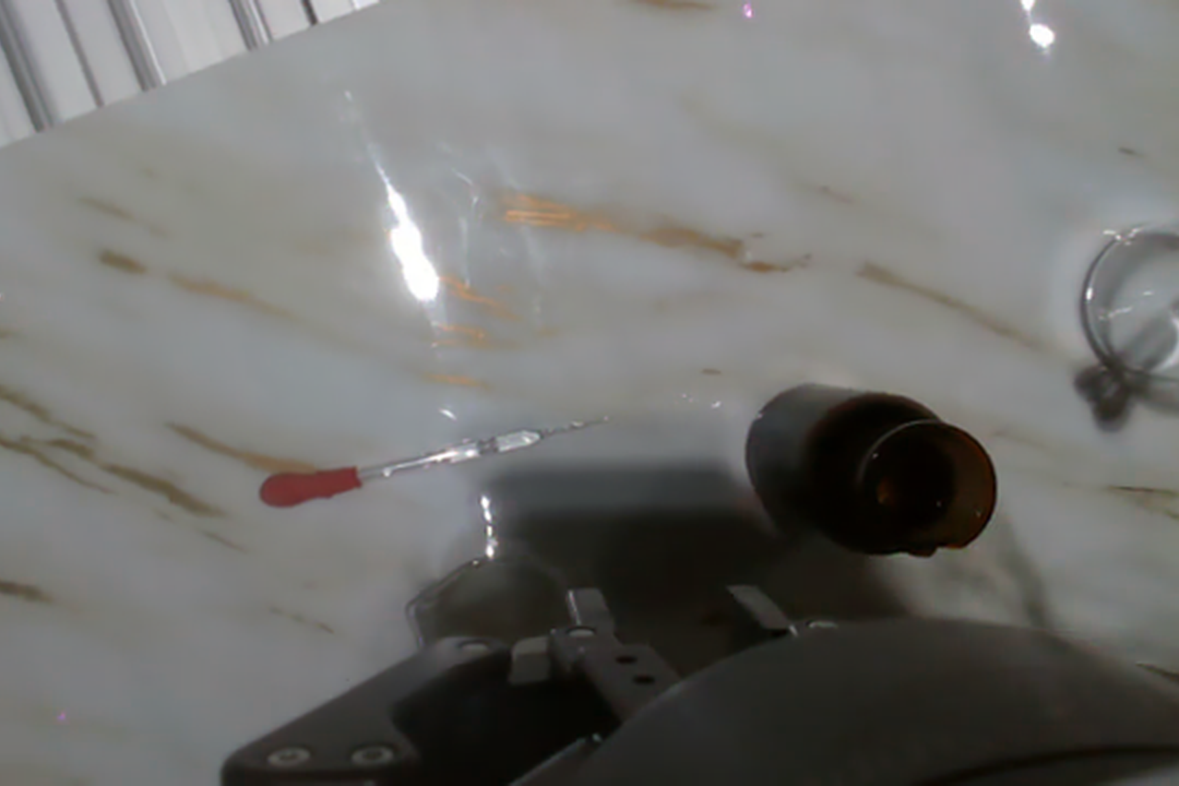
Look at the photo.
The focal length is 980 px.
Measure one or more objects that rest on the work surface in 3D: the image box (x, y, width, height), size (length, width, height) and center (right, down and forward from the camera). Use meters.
- brown glass bottle: [747, 384, 249, 173]; [0.053, 0.051, 0.102]; [0.090, 0.027, 0.366] m

